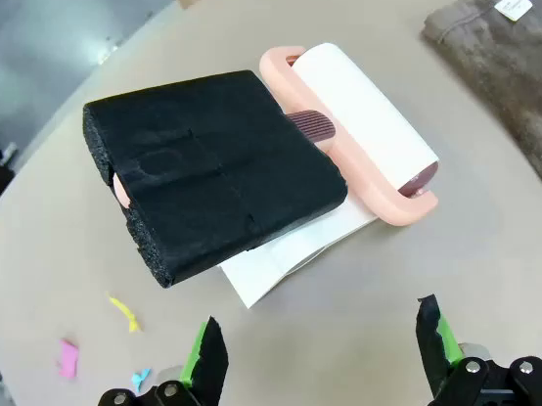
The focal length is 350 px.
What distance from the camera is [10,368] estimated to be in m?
0.290

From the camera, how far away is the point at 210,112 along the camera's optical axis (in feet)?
0.472

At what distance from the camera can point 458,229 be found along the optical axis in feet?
0.721

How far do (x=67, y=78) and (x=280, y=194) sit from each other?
1.697 meters

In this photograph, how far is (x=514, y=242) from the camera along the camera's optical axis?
20.8cm

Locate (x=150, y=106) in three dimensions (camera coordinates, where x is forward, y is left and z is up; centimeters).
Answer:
(13.7, 5.0, 3.9)

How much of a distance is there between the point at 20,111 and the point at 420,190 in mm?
1851

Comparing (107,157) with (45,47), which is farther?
(45,47)

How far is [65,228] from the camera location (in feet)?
0.963

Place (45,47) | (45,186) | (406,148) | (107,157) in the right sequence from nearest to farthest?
(107,157)
(406,148)
(45,186)
(45,47)

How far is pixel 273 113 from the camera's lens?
6.13 inches

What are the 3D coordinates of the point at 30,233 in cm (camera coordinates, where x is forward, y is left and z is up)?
(30.5, 24.5, -3.1)

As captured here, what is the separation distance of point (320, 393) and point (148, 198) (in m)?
0.188

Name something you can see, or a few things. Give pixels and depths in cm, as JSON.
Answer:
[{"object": "lint roller", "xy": [364, 123], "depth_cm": 18.8}, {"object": "white sheet", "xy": [261, 275], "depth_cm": 20.9}]

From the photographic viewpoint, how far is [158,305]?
26.0 cm

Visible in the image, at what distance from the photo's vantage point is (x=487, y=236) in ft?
0.702

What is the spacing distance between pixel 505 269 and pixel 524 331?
50 millimetres

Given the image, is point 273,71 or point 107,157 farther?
point 273,71
